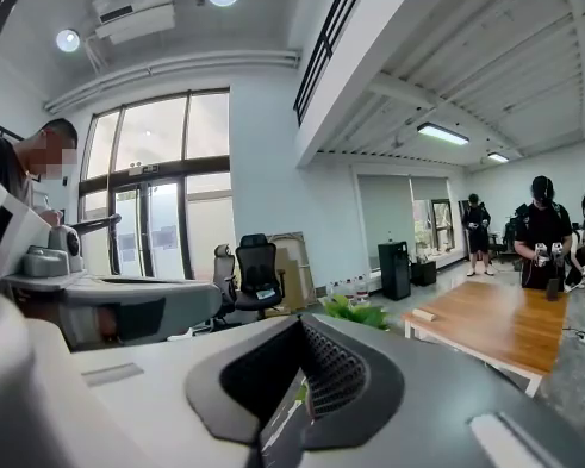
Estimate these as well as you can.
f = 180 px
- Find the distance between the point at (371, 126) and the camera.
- About 227.9 centimetres from the camera.
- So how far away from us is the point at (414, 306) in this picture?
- The point at (414, 306) sits about 247.4 centimetres away.
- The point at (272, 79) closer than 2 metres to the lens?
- no
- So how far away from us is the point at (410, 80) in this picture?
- I'd say 127.4 centimetres.
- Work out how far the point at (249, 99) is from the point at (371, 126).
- Looks like 230.8 centimetres.
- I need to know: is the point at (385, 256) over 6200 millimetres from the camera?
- no
